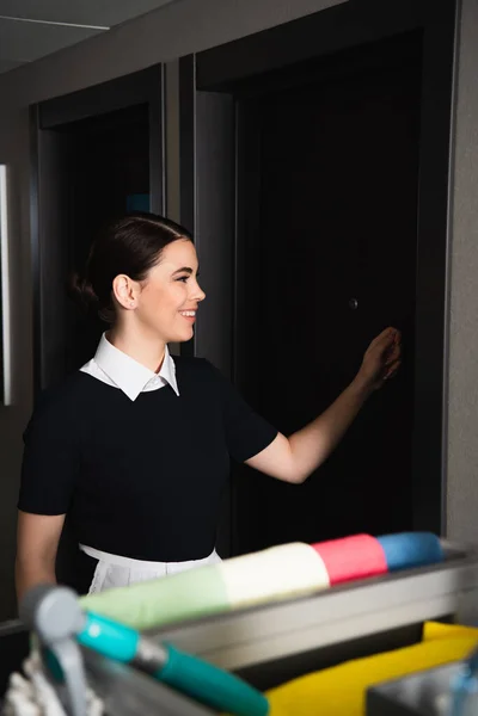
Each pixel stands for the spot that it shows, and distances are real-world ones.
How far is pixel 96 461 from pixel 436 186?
93cm

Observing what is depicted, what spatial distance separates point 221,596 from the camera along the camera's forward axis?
111cm

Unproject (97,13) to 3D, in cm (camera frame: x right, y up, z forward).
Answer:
(-42, 102, 290)

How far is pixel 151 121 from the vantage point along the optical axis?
9.91ft

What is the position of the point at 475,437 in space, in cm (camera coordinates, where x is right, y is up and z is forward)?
(50, -17, 206)

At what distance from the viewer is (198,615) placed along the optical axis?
1.09m

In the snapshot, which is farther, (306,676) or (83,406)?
(83,406)

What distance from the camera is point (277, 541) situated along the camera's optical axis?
2.94 meters

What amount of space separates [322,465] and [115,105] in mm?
1391

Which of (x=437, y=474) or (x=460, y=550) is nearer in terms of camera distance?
(x=460, y=550)

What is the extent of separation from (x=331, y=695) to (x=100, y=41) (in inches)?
107

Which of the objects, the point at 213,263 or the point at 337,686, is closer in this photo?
the point at 337,686

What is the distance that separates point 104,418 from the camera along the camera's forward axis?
211cm

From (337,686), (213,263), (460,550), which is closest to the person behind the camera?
(337,686)

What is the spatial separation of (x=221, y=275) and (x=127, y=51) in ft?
2.73

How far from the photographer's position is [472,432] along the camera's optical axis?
206 cm

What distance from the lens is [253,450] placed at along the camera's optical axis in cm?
231

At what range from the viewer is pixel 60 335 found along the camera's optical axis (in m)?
3.82

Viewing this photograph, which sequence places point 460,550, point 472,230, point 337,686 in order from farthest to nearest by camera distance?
point 472,230
point 460,550
point 337,686

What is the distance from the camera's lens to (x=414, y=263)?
241 cm

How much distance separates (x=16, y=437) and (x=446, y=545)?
2910 millimetres

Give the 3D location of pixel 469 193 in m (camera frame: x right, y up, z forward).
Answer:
(0.48, 0.34, 2.03)

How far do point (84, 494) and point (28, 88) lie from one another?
2196 mm
